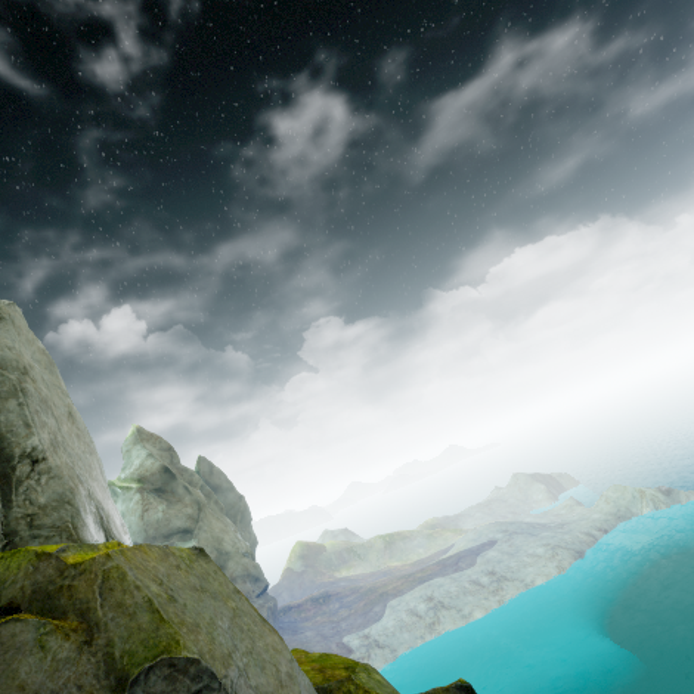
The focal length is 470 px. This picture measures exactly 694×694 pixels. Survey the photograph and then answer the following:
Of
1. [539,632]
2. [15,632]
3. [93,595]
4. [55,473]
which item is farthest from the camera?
[539,632]

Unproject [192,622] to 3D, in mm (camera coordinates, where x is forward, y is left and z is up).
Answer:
(7514, 2538, -4569)

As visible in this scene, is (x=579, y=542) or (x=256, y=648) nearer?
(x=256, y=648)

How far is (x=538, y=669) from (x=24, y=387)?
40.3 meters

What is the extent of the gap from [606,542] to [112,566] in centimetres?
6014

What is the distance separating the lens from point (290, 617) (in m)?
54.7

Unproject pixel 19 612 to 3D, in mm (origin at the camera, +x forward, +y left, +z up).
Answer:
(7038, 5045, -4125)

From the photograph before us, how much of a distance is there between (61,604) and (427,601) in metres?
48.5

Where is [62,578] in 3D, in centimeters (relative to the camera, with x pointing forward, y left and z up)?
(742, 460, -378)

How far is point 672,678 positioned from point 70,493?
49.9 meters

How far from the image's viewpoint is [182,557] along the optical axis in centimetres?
913

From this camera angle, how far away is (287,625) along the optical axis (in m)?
51.4

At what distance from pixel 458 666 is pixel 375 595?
593 inches

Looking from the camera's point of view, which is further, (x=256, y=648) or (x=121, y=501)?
(x=121, y=501)

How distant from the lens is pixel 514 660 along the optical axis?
121 feet

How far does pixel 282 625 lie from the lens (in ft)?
169

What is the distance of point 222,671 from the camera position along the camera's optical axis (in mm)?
7078

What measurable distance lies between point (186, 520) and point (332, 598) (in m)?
21.1

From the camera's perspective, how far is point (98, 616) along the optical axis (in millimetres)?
6857

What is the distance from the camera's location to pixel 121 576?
7.44 metres

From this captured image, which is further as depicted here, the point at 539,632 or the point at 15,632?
the point at 539,632

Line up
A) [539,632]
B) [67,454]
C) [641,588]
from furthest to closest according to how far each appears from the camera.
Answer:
[641,588], [539,632], [67,454]

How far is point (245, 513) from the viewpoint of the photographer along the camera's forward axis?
67.7 m
